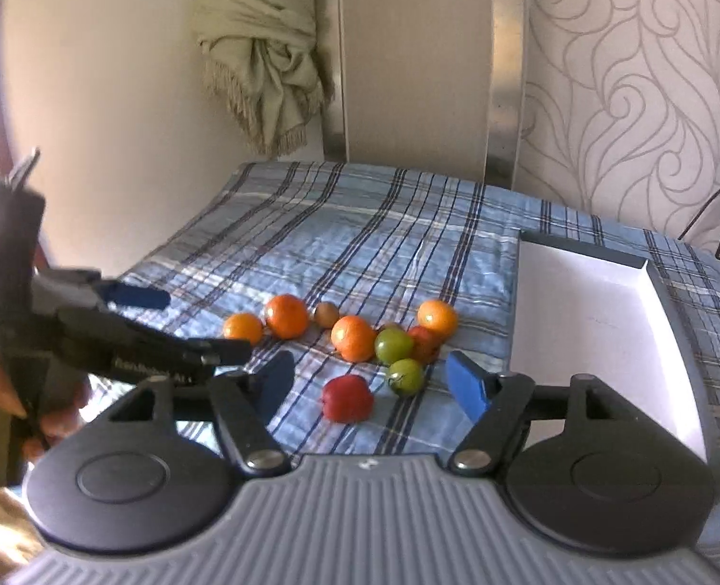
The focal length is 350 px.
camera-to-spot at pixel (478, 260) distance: 40.0 centimetres
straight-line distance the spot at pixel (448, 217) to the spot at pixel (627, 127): 41.0 centimetres
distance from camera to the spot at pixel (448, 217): 48.8 centimetres
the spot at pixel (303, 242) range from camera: 45.0 centimetres
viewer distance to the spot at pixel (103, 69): 36.6 centimetres
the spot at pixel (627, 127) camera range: 45.4 centimetres
